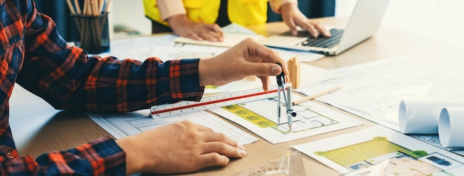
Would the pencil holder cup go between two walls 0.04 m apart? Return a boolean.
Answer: false
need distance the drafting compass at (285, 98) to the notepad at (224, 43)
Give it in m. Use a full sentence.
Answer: Between the drafting compass at (285, 98) and the notepad at (224, 43), the distance is 0.58 m.
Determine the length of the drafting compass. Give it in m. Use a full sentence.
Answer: Taking its longest dimension, the drafting compass measures about 0.12 m.
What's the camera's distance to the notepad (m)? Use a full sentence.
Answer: The depth of the notepad is 2.01 m.
